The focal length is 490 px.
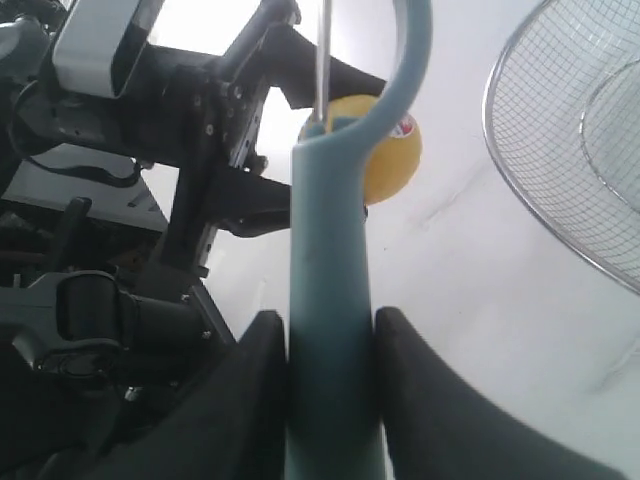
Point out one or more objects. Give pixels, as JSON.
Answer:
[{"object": "small sticker", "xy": [405, 127]}]

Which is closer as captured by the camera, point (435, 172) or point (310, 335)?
point (310, 335)

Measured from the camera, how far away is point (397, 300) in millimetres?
427

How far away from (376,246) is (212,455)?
1.313ft

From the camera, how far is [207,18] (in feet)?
2.848

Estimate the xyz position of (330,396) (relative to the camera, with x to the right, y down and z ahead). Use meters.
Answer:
(0.002, 0.035, 0.098)

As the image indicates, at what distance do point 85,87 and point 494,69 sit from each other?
285 mm

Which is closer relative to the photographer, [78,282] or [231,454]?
[231,454]

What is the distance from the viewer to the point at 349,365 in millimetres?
100

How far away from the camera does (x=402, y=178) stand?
0.243 m

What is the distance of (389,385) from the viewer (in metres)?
0.091

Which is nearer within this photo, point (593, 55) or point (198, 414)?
point (198, 414)

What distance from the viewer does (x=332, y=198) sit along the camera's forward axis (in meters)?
0.113

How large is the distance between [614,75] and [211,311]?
1.467ft

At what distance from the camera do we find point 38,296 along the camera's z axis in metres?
0.424

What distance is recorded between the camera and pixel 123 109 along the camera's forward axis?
25.7cm

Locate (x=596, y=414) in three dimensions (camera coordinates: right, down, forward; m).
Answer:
(0.171, 0.121, 0.307)

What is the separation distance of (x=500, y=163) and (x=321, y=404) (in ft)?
0.869
